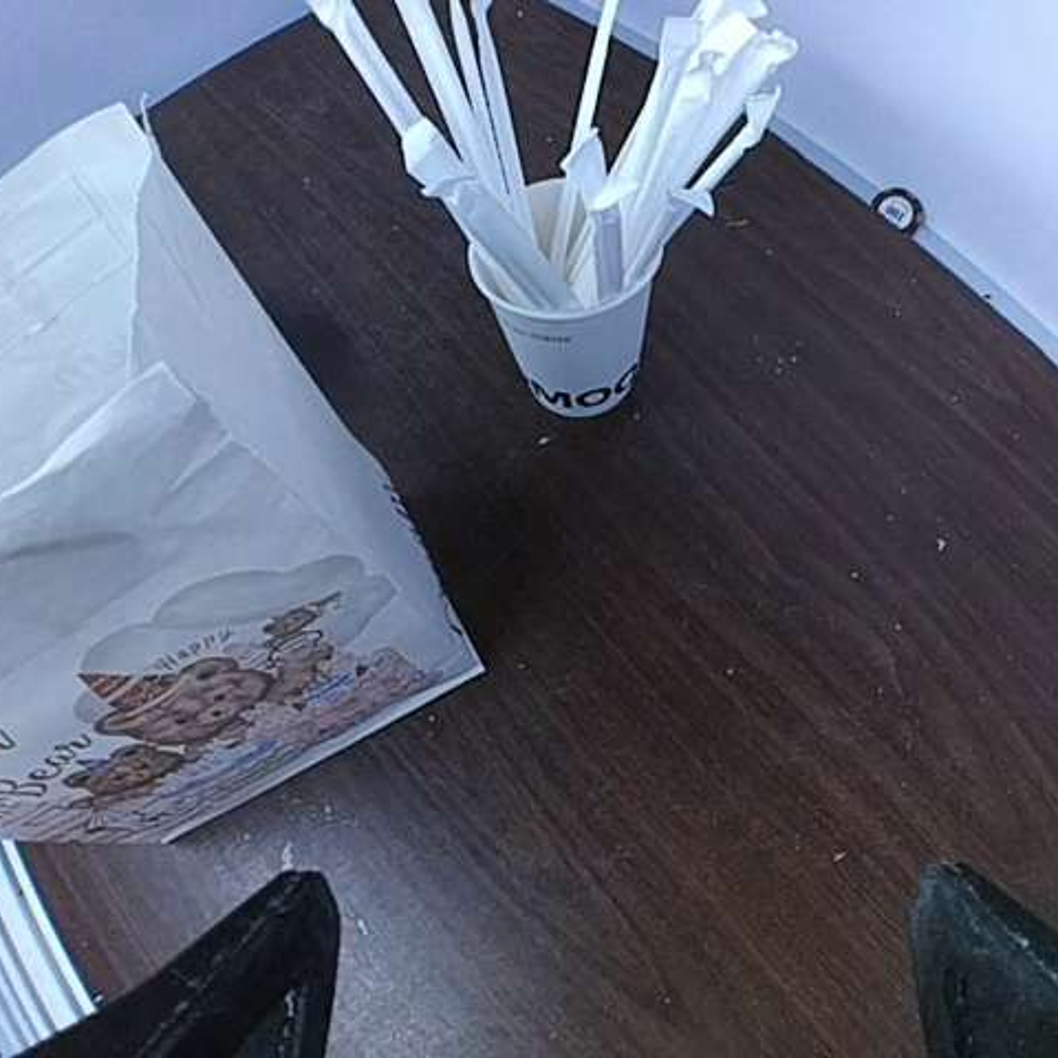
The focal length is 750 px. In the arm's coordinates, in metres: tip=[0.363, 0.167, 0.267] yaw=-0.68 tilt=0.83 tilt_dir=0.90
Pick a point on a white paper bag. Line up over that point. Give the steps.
White paper bag: pixel (168, 600)
Spot straight below the gripper: (631, 860)
Gap right in the image ≈ -0.113 m
Gap up in the image ≈ 0.063 m
Image right, in the arm's axes = (cos(yaw), sin(yaw)) = (cos(-0.68), sin(-0.68)) = (0.778, -0.629)
Image up, in the arm's axes = (-sin(yaw), cos(yaw)) = (0.629, 0.778)
Move = gap right · image right + gap up · image up = -0.113 · (0.778, -0.629) + 0.063 · (0.629, 0.778) = (-0.048, 0.120) m
Goal = tip + move = (0.363, 0.167) + (-0.048, 0.120) = (0.315, 0.287) m
Distance to move = √((-0.048)² + 0.120²) = 0.129 m
Lined up before moving (within 0.02 m)? 0.129 ≥ 0.02, so no
